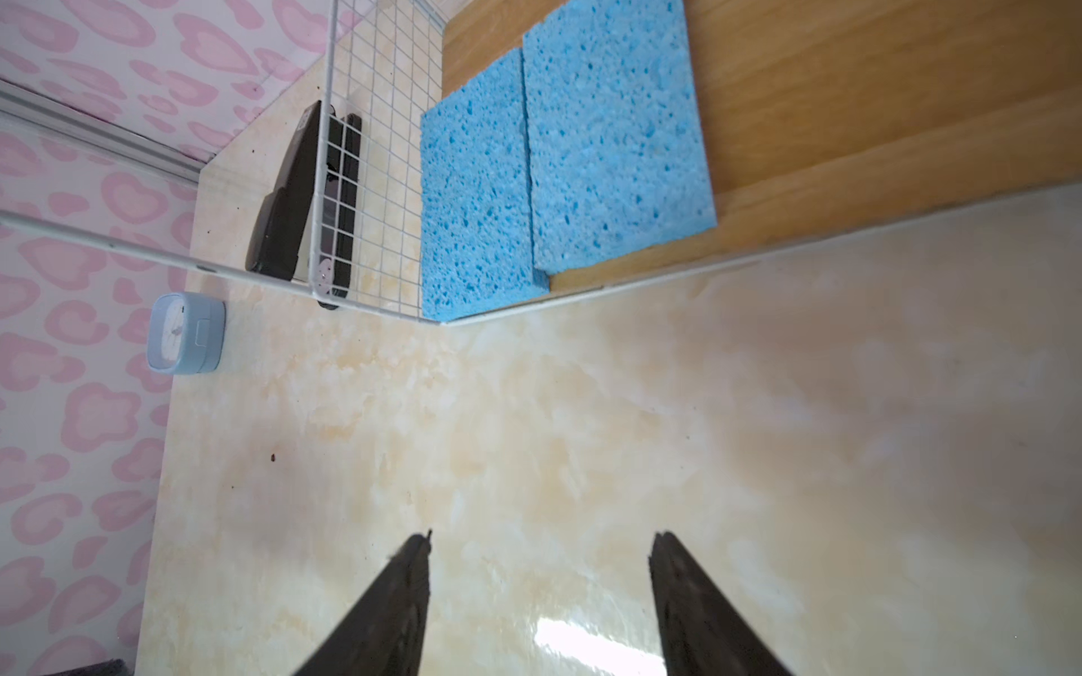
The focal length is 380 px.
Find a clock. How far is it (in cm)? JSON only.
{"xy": [186, 334], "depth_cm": 42.1}
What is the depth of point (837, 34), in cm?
12.9
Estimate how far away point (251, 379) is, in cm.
39.6
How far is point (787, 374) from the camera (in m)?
0.138
